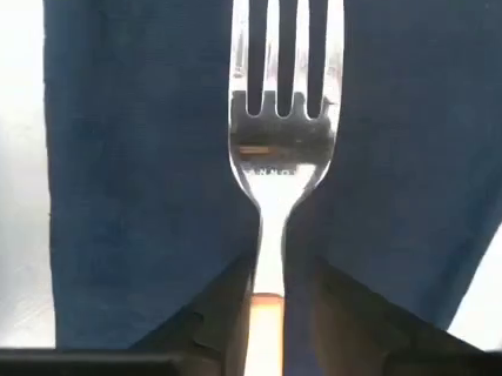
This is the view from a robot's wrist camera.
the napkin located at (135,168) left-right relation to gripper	left
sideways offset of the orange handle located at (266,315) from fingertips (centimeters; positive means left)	0.3
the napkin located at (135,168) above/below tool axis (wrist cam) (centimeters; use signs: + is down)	-2.9
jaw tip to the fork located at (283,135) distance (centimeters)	3.9
